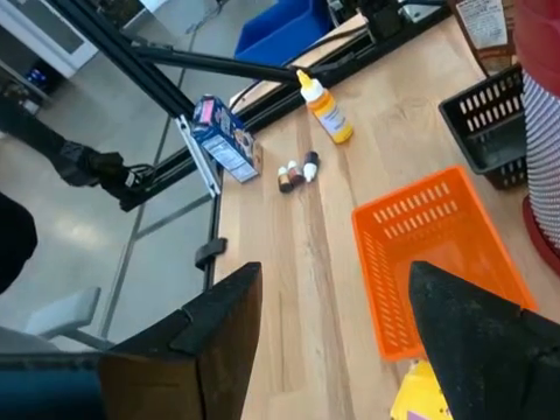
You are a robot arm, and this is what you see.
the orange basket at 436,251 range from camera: 35.9 cm
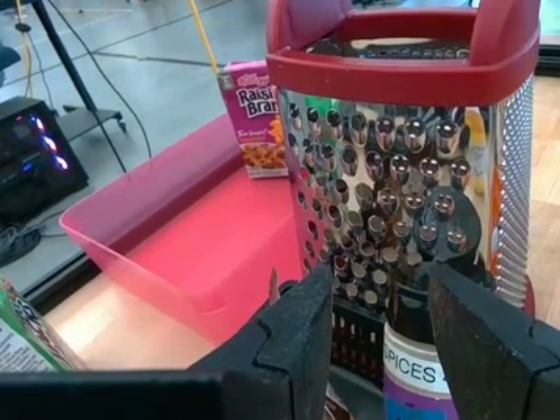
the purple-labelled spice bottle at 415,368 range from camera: 16.3 cm
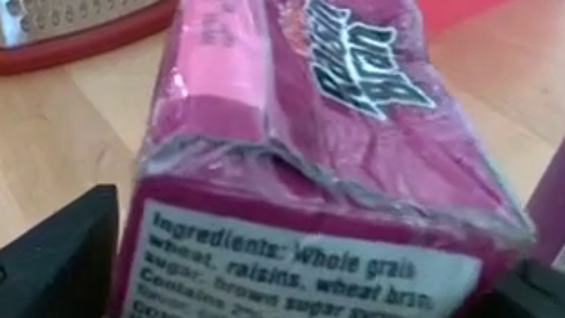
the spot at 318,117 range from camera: 7.4 cm
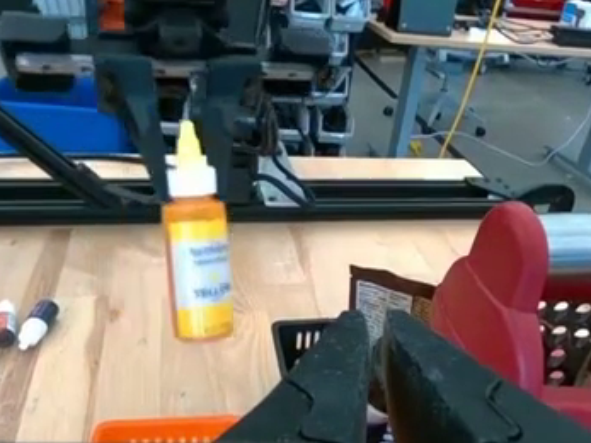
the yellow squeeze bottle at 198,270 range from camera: 30.4 cm
